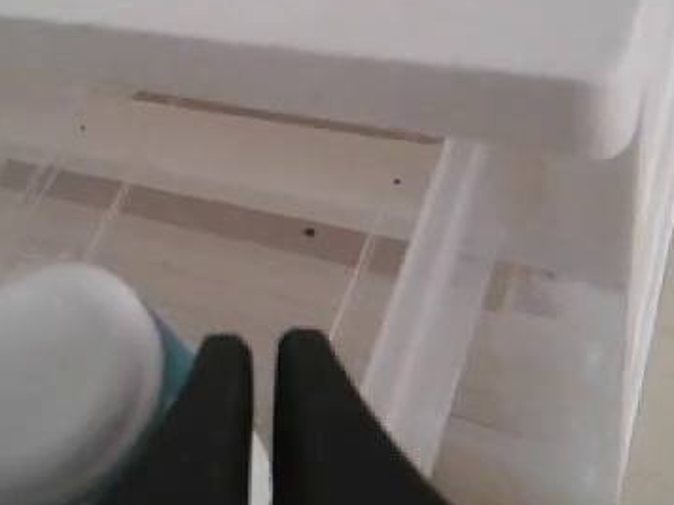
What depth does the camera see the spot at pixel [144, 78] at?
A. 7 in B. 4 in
A. 7 in
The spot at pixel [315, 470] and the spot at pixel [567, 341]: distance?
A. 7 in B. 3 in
A. 7 in
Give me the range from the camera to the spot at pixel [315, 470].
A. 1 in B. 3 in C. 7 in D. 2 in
B. 3 in
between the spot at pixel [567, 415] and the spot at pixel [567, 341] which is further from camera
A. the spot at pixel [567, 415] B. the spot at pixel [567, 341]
A. the spot at pixel [567, 415]
